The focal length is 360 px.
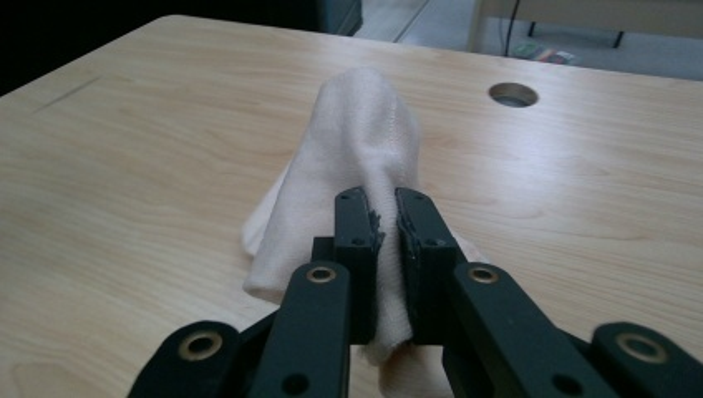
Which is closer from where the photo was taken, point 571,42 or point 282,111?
point 282,111

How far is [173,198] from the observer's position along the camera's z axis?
0.951 ft

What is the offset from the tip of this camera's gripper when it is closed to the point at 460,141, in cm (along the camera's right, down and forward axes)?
(8.9, -5.7, 21.1)

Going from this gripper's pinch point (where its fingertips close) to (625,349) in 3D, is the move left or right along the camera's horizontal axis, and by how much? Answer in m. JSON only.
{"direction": "right", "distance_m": 0.032}

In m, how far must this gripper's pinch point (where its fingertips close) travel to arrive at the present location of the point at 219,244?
0.177

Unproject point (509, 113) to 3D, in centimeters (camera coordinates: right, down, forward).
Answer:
(15.5, -8.3, 34.9)

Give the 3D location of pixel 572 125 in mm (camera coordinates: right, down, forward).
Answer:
(206, -68, 332)

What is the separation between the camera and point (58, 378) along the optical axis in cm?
19.7

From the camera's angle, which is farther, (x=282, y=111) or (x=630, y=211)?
(x=282, y=111)

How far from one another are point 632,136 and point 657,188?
66 mm

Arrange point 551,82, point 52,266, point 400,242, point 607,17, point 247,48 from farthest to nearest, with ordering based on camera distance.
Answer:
1. point 607,17
2. point 247,48
3. point 551,82
4. point 52,266
5. point 400,242

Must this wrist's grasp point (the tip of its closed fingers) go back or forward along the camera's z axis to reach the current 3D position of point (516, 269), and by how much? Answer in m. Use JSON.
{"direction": "forward", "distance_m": 0.118}

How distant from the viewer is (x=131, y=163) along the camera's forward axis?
0.324 m

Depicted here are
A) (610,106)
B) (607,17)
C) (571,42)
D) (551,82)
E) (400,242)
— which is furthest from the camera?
(571,42)

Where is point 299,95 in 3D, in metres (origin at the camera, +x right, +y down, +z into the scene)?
(-0.056, -0.111, 0.389)

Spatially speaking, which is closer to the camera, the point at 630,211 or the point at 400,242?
the point at 400,242

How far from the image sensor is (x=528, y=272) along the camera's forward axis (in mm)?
228

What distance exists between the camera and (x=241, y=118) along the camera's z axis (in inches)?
14.33

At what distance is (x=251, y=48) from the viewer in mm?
478

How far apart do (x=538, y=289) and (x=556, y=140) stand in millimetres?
160

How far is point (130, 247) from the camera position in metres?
0.257

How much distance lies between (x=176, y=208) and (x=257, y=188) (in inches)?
2.53

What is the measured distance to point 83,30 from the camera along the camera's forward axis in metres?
0.710

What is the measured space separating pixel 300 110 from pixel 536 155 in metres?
0.225

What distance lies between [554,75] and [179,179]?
0.401 m

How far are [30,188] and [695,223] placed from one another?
0.518 m

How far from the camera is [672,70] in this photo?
5.230 ft
